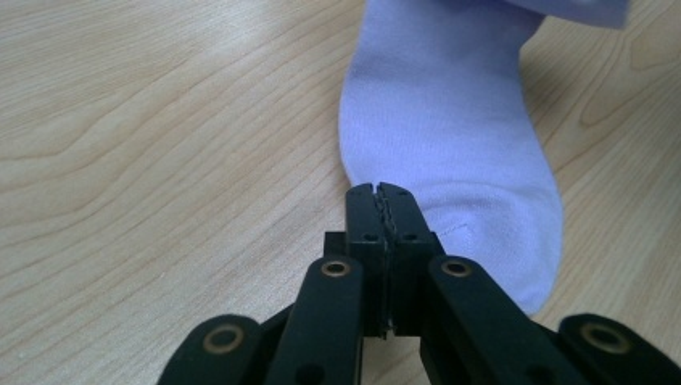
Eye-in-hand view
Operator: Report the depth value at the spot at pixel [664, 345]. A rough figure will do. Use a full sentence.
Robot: The spot at pixel [664, 345] has a depth from the camera of 4 inches.
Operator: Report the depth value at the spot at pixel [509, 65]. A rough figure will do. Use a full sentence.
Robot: The spot at pixel [509, 65] has a depth from the camera of 6 inches.
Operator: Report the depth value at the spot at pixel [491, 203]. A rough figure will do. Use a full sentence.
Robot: The spot at pixel [491, 203] has a depth from the camera of 4 inches.
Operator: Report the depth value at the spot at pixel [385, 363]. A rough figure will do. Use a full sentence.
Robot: The spot at pixel [385, 363] has a depth from the camera of 4 inches.
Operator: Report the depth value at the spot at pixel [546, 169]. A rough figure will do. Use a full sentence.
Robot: The spot at pixel [546, 169] has a depth from the camera of 5 inches.
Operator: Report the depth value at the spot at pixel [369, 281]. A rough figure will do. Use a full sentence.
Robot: The spot at pixel [369, 281] has a depth from the camera of 3 inches.
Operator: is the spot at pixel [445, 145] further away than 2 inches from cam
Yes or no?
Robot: yes
